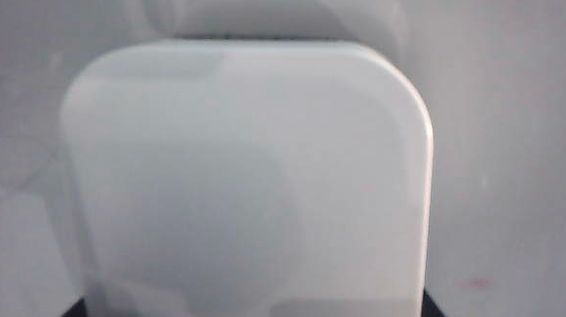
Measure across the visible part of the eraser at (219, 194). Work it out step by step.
True size: about 6.3 cm
Edge pixels: (78, 194), (430, 194)
Apparent size = 430 - 78 = 352 px
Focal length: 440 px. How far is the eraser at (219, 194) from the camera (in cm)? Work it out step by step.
Depth = focal length * true size / apparent size = 440 * 6.3 / 352 = 7.9 cm
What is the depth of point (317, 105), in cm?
7.6
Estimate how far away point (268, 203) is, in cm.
8.1
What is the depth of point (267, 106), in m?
0.077
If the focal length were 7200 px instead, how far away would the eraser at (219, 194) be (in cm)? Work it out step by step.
Depth = focal length * true size / apparent size = 7200 * 6.3 / 352 = 128.9 cm
